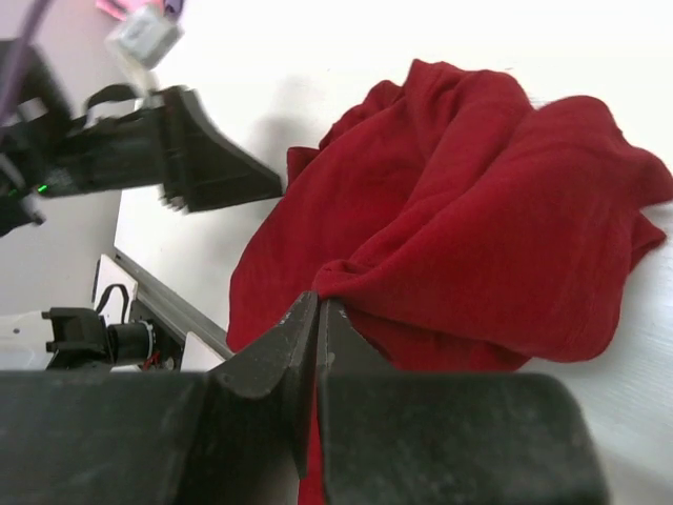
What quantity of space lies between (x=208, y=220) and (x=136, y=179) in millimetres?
195

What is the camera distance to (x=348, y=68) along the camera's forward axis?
37.9 centimetres

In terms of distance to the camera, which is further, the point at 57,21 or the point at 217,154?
the point at 57,21

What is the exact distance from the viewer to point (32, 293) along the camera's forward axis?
30.23 inches

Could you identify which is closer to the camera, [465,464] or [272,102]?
[465,464]

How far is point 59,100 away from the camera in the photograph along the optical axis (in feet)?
1.022

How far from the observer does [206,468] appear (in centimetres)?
4.1

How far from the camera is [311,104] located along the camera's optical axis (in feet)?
1.350

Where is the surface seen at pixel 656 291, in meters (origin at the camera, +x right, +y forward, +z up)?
(0.168, 0.214, -0.017)

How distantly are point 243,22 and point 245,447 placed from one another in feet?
1.850

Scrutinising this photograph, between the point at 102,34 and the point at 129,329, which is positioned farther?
the point at 102,34

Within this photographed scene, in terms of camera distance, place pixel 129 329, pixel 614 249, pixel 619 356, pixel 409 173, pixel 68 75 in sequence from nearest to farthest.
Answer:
1. pixel 614 249
2. pixel 619 356
3. pixel 409 173
4. pixel 129 329
5. pixel 68 75

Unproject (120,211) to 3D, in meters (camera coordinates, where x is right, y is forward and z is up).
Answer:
(-0.412, 0.780, 0.089)

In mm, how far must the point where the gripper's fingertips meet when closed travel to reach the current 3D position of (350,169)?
183

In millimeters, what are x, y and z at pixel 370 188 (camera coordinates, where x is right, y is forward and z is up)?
(25, 306, 52)

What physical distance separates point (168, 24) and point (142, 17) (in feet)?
0.062

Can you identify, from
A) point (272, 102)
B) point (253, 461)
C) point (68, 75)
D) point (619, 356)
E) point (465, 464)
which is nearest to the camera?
point (465, 464)

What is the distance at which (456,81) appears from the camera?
0.255 meters

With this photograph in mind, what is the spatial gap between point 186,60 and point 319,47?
0.994 ft

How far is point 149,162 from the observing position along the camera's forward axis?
1.109 ft

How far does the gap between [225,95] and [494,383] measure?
1.854ft

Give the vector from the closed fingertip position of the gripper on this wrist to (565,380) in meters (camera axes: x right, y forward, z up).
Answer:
(0.142, 0.092, -0.055)

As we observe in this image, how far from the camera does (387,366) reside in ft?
0.278

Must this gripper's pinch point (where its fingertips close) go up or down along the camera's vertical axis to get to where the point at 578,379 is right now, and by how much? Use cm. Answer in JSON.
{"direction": "down", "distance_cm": 5.3}

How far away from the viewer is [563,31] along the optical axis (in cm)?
25.2

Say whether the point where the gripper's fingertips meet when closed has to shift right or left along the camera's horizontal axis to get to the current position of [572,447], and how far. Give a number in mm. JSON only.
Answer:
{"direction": "right", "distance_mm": 24}

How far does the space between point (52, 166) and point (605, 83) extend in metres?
0.397
